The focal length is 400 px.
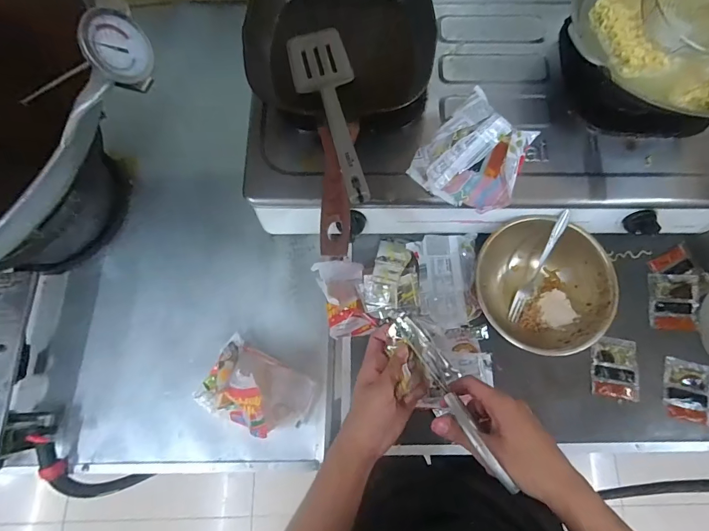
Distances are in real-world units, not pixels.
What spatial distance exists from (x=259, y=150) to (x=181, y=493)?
1.521 meters

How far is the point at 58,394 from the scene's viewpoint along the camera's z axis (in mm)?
621

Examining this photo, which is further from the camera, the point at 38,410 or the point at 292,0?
the point at 38,410

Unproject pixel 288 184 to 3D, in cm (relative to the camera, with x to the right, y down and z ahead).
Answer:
(-8.9, -11.3, 56.7)

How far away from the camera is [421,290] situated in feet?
1.888

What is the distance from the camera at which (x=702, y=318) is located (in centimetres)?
54.9

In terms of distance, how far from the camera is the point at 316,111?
21.21 inches

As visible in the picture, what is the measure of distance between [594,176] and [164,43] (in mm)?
651

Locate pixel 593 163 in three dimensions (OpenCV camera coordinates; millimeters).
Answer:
(324, -138, 512)

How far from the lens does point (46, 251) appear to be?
0.574 meters

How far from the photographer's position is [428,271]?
1.869ft

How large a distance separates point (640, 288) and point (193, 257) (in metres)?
0.706

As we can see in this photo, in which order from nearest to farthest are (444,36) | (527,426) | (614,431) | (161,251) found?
(527,426) → (614,431) → (444,36) → (161,251)

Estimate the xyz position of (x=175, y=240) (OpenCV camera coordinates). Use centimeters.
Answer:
(-28.7, -4.1, 68.0)

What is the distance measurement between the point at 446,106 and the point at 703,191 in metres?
0.379

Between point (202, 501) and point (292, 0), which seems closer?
point (292, 0)

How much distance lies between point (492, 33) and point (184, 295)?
24.43 inches

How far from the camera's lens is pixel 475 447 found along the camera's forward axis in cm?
36.8

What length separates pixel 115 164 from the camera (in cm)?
65.0

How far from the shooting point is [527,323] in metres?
0.575

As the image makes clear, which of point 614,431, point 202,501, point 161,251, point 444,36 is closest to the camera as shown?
point 614,431

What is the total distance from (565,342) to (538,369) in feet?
0.224

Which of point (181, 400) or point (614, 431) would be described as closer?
point (614, 431)
